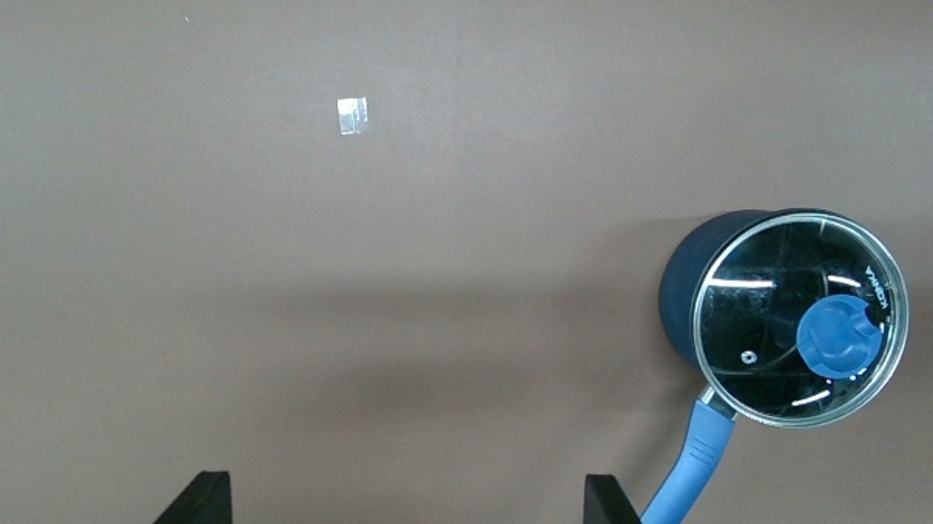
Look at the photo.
### Which way, right or left, should the lid be pushed, as seen from the camera, to bring it to the middle of the picture?
left

### Should a rope on the lid be pulled leftwards to centre it in the frame?
yes

